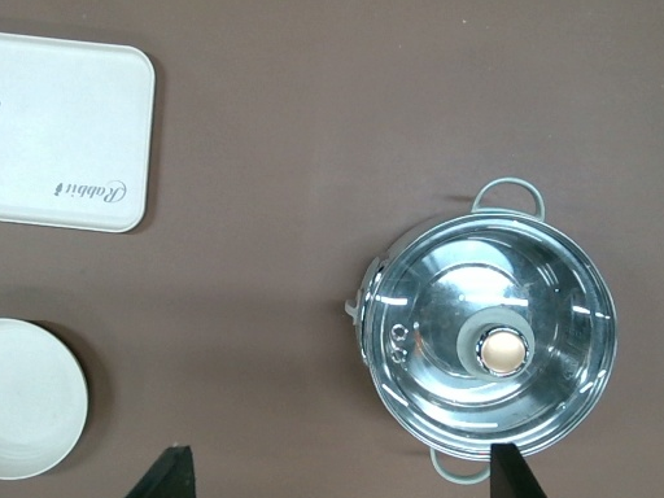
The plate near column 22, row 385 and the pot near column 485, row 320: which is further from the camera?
the plate
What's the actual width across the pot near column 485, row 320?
9.5 inches
